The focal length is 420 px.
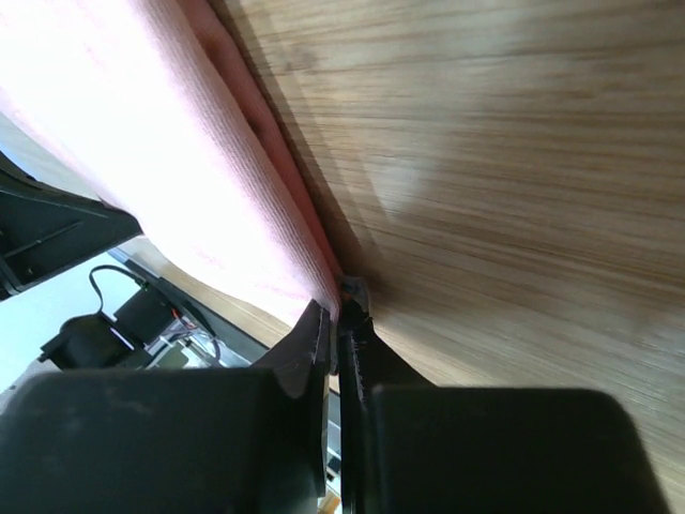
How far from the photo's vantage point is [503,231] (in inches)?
2.94

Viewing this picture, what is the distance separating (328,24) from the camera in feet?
0.215

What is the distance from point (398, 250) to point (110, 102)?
10.5cm

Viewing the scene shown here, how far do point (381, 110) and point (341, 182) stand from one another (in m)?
0.027

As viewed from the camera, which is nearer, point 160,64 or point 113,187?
point 160,64

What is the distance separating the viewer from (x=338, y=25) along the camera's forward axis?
0.212 ft

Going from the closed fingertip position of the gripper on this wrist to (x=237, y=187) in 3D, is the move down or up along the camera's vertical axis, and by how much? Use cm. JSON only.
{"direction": "up", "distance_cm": 3.6}

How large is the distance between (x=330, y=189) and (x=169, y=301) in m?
0.500

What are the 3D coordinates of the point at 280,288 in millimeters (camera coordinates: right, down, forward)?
(-24, 12, 157)

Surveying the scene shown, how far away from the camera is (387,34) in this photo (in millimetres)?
60

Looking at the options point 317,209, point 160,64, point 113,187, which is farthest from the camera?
point 113,187

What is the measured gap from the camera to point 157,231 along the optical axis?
0.241m

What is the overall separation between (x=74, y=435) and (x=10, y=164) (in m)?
0.332

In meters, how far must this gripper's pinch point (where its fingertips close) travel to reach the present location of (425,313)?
0.040

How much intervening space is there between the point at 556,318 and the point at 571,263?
0.018 meters

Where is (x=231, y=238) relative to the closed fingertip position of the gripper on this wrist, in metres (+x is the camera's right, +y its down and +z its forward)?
(-0.038, -0.025, 0.004)

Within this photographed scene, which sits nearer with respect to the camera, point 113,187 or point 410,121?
point 410,121

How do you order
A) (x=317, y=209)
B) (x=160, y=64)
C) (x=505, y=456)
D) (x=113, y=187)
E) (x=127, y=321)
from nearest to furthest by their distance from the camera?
(x=505, y=456) < (x=160, y=64) < (x=317, y=209) < (x=113, y=187) < (x=127, y=321)

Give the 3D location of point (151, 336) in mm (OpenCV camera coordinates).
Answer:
(-243, 101, 527)

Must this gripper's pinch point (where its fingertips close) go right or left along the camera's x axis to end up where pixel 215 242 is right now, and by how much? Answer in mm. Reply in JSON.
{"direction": "left", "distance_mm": 51}

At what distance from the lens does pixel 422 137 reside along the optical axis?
7.0 cm

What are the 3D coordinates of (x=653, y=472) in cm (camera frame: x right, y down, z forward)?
(2.2, 1.6, 3.0)

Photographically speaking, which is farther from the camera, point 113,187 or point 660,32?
point 113,187

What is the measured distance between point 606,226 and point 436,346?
0.256 feet

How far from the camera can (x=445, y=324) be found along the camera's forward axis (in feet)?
0.381

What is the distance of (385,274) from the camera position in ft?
0.382

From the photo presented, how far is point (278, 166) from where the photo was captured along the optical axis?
0.336 ft
